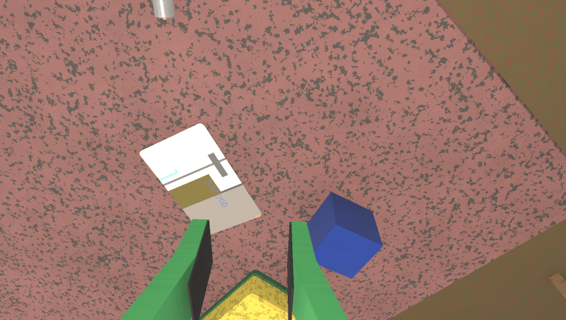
- does the gripper's pointing line pass within 4 centimetres of the card
True or false?
- False
- From the wrist camera view, how far is the point at (476, 134) from the fingertips (centimetres)? Reply in plain English.
- Straight-line range from the fingertips to the point at (476, 134): 16.7 centimetres.
- What forward distance along the tool axis separates the fingertips from the card (centimetres)? Use a full sentence.
- Moving straight along its axis, the tool tip reaches the level of the card after 9.8 centimetres.
- How far in the gripper's pointing direction does the cube at (344, 235) lie beyond the fingertips (centimetres)? Use a full sentence.
- Moving straight along its axis, the tool tip reaches the level of the cube at (344, 235) after 5.8 centimetres.
- Which way should the end effector shift to line up with the point at (480, 168), left or right? Use a full sentence.
- Horizontally, the point at (480, 168) is offset from the gripper to the right.
- Estimate the distance between the fingertips and the point at (15, 164). Measure in centimetres. Use a full sentence.
- The straight-line distance between the gripper tips and the point at (15, 164) is 21.1 centimetres.
- With a tolerance of 3.2 centimetres, is the gripper pointed at the cube at (344, 235)? True or false?
- False
